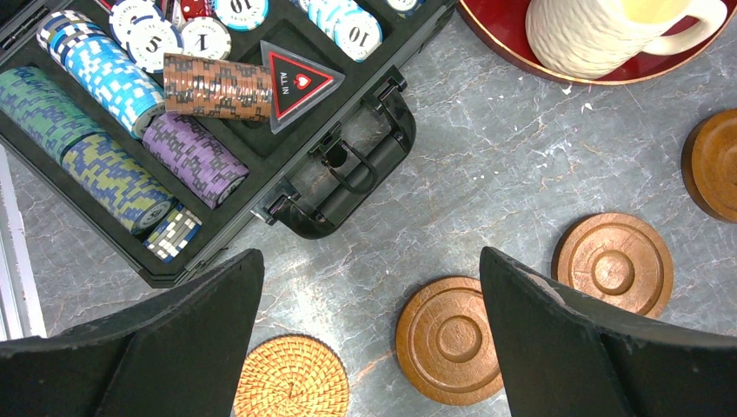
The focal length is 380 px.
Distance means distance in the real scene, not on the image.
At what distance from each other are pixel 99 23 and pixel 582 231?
1.391ft

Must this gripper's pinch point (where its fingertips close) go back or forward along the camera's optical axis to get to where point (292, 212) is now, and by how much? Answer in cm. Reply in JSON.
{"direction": "forward", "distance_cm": 14.6}

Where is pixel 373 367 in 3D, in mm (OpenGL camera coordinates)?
(-1, -138, -326)

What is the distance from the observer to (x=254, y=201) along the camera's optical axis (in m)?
0.277

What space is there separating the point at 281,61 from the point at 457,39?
0.550ft

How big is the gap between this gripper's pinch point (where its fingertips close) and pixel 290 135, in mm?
164

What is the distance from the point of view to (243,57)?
0.926 ft

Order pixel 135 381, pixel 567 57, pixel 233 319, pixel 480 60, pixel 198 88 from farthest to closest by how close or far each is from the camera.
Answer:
pixel 480 60
pixel 567 57
pixel 198 88
pixel 233 319
pixel 135 381

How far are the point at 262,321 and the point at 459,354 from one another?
0.567 feet

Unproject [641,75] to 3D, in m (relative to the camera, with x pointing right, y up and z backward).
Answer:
(0.245, 0.123, -0.341)

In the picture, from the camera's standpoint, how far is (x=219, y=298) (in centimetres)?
10.7

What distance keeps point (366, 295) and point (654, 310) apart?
260 mm

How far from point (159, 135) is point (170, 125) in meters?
0.010

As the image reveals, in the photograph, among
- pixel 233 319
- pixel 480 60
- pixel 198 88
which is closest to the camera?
pixel 233 319

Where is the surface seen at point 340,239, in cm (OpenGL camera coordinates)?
(-3.0, -2.6, -33.0)

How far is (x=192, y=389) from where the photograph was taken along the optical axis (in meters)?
0.091

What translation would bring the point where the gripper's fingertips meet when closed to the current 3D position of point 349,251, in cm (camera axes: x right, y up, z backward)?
(-2.0, -1.8, -18.1)

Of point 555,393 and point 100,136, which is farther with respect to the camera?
point 100,136

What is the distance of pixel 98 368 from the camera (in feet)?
0.199

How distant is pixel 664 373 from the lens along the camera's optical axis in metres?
0.054

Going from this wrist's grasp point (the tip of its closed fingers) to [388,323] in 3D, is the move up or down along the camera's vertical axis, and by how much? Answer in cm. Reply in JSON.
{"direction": "down", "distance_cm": 8.1}

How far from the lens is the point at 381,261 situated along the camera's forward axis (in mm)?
332

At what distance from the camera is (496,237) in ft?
1.114

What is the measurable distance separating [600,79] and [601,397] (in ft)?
1.168

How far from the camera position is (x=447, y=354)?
32.4 cm

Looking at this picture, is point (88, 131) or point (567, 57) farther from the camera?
point (567, 57)

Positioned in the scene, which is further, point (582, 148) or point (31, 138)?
point (582, 148)
